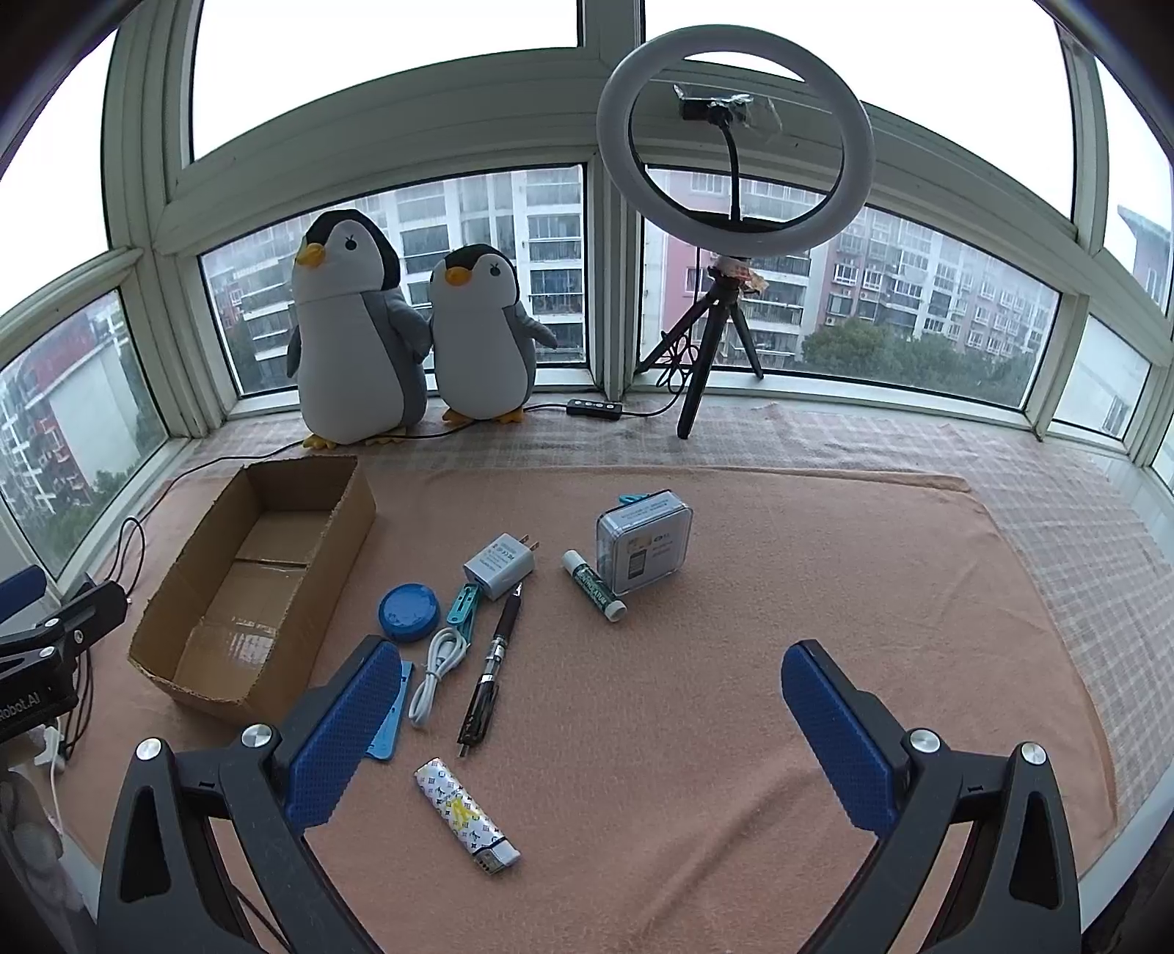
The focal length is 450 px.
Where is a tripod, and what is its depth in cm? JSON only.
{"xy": [723, 296], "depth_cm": 46.3}
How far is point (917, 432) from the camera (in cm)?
56.1
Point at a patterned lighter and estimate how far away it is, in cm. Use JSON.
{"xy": [438, 783], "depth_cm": 22.9}
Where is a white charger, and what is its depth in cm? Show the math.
Pixel: (507, 558)
Opposite edges: (477, 584), (526, 545)
Apparent size = √((526 - 477)² + (584 - 545)²) = 63 px
Real size ≈ 5.1 cm
Distance = focal length × real size / apparent size = 450 × 5.1 / 63 = 36.4 cm
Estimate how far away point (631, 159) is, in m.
0.341
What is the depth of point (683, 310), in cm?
56.4
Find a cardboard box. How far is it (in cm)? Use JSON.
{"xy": [230, 634], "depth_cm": 30.3}
